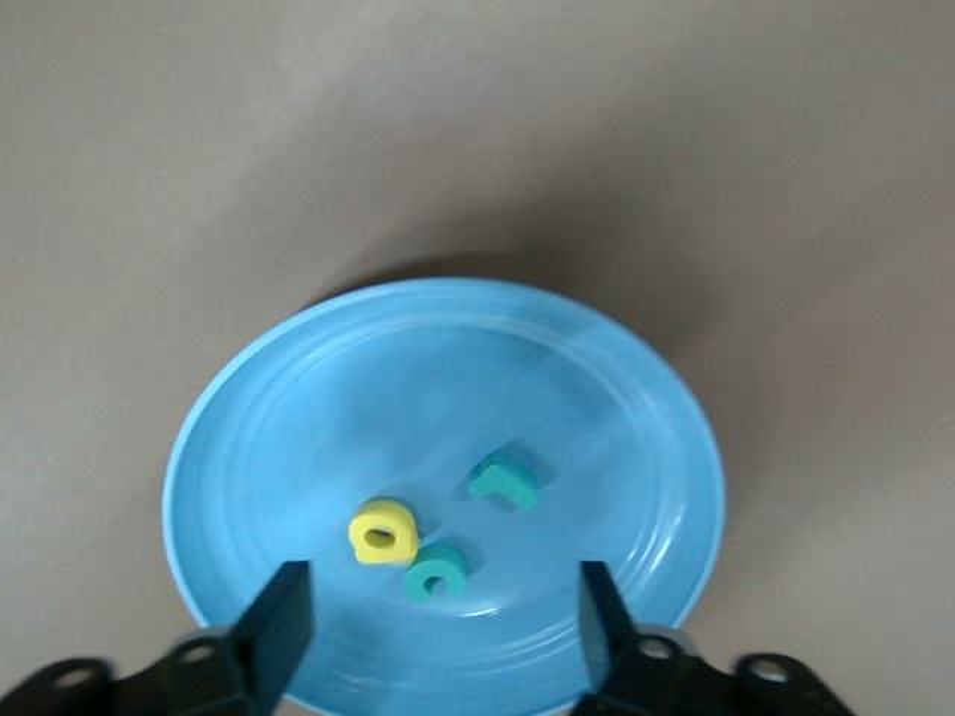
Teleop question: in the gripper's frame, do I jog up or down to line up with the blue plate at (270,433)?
In the gripper's frame, the vertical direction toward the blue plate at (270,433) is up.

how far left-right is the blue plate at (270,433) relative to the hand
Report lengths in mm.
The horizontal offset in the image from the tool tip to the blue plate at (270,433) is 63 mm left.

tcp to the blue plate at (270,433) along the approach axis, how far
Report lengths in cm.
To be level with the blue plate at (270,433), the gripper must still advance 3.9 cm.

